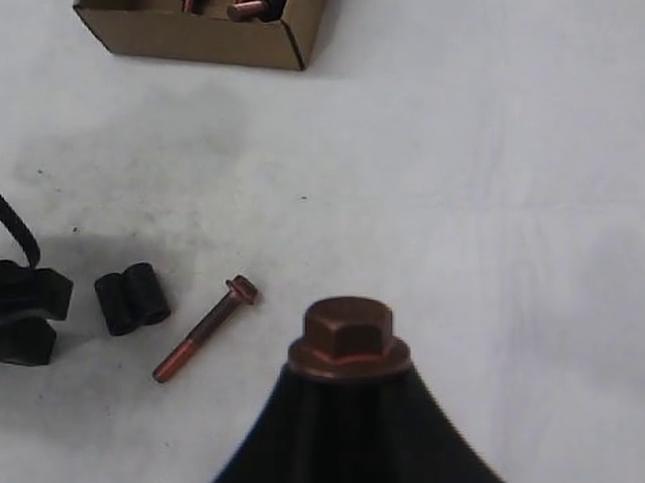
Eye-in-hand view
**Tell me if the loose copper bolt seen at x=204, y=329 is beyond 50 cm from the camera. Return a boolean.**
false

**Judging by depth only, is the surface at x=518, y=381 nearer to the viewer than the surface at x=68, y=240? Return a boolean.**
true

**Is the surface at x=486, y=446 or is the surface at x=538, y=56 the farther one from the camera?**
the surface at x=538, y=56

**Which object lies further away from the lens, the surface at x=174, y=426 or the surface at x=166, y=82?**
the surface at x=166, y=82

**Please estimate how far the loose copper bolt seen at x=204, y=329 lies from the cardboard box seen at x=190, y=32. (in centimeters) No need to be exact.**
19 cm

